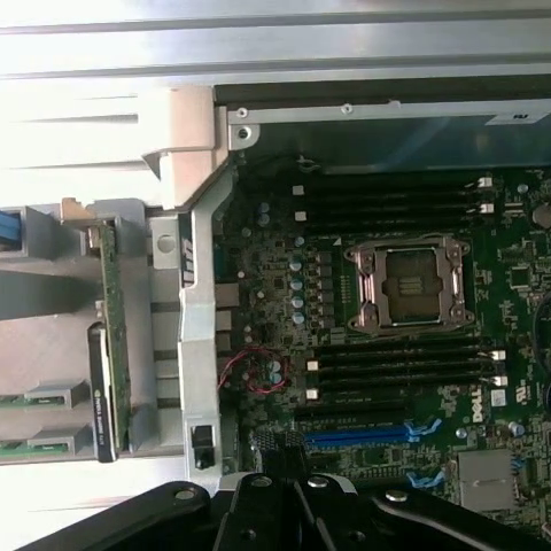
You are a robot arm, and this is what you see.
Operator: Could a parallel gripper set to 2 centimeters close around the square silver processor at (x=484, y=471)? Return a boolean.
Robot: False
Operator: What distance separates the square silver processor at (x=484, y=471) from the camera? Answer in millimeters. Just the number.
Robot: 355
